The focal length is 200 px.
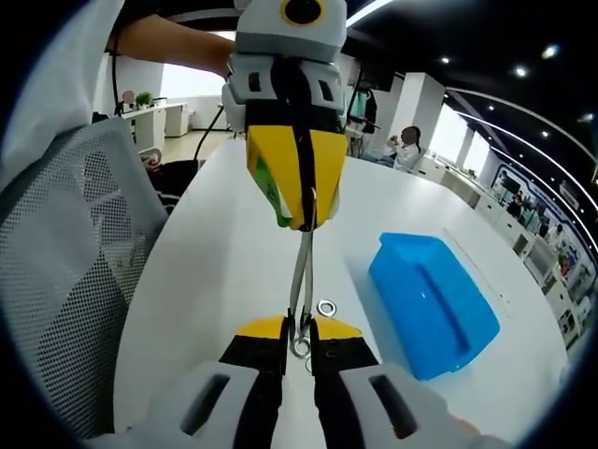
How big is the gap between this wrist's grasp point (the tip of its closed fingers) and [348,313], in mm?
70

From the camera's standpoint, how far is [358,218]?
335 mm

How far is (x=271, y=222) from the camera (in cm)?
27.2

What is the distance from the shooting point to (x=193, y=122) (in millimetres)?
3449

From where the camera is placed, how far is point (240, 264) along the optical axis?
200 millimetres

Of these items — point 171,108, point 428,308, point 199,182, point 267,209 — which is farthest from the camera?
point 171,108

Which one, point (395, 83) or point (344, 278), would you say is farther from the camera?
point (395, 83)

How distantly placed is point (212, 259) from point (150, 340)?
0.360 ft

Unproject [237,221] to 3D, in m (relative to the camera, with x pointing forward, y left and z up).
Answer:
(0.258, 0.084, 0.010)

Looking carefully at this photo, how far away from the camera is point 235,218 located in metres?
0.261

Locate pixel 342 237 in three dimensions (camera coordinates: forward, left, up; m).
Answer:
(0.279, -0.060, -0.012)

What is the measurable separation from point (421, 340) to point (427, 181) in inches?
36.14

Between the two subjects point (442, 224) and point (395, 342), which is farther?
point (442, 224)

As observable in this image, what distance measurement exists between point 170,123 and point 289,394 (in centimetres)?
434.7

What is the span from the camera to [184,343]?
0.117 meters

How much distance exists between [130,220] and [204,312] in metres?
0.156

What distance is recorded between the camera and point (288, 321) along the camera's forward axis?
10.0 cm

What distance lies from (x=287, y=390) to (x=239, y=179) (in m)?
0.351

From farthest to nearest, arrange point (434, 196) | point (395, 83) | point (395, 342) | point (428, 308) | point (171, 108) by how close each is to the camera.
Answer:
point (395, 83) > point (171, 108) > point (434, 196) > point (395, 342) > point (428, 308)

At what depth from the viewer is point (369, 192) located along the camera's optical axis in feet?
1.491

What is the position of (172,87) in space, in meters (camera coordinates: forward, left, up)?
(2.780, 2.777, 3.067)

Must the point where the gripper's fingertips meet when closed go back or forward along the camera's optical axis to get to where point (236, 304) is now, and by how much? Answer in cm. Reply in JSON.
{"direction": "forward", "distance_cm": 3.6}

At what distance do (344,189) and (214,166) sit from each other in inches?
11.65

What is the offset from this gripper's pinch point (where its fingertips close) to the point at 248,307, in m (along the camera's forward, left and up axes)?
(0.036, 0.050, -0.008)

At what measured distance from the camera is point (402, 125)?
10.858 ft

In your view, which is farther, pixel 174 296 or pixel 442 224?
pixel 442 224

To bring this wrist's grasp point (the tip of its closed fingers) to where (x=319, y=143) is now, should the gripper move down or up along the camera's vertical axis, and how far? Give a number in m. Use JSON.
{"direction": "up", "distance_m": 0.103}
